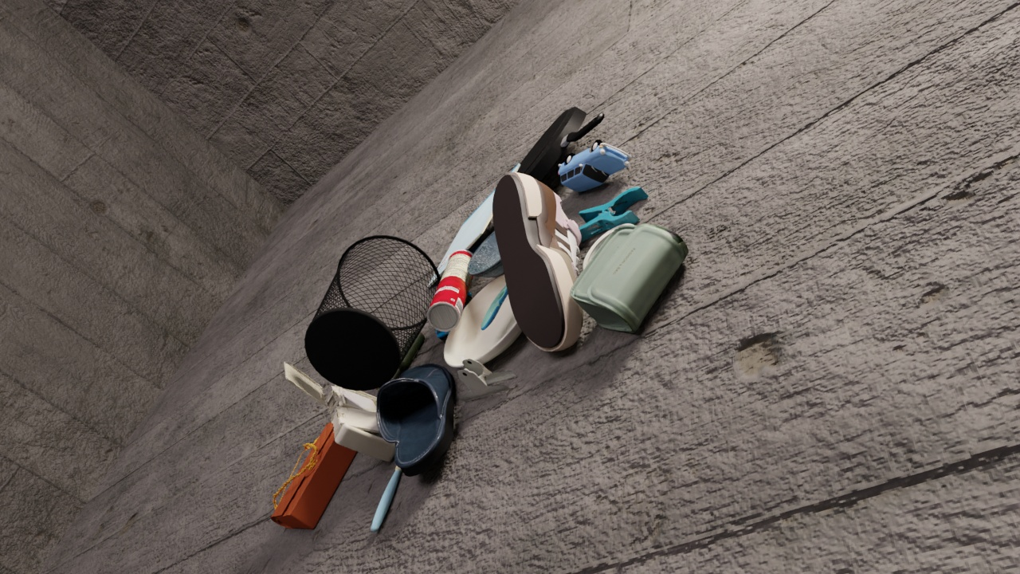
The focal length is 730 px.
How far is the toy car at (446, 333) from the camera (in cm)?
123.2
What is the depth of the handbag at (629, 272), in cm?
87.4
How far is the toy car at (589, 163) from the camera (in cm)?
116.8
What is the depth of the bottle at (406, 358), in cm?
125.4
